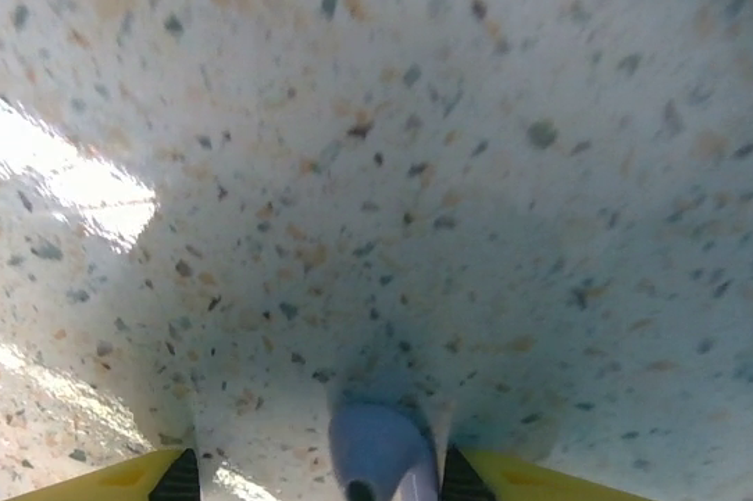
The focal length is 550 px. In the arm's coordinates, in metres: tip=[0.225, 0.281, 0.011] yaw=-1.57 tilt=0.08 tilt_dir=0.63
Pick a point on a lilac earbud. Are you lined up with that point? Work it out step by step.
Lilac earbud: pixel (382, 468)
Spot straight below the gripper: (320, 473)
Offset right in the picture ≈ 0.009 m
Offset up in the picture ≈ 0.011 m
Picture right, in the arm's axes = (cos(yaw), sin(yaw)) = (cos(-1.57), sin(-1.57)) = (0.001, -1.000)
Picture up, in the arm's axes = (-sin(yaw), cos(yaw)) = (1.000, 0.001)
Move = offset right × picture right + offset up × picture up = 0.009 × (0.001, -1.000) + 0.011 × (1.000, 0.001) = (0.011, -0.009) m
Goal = tip + move = (0.225, 0.281) + (0.011, -0.009) = (0.236, 0.272) m
Length of the move = √(0.011² + (-0.009)²) = 0.014 m
Lined up (within 0.02 m)? 0.014 < 0.02, so yes
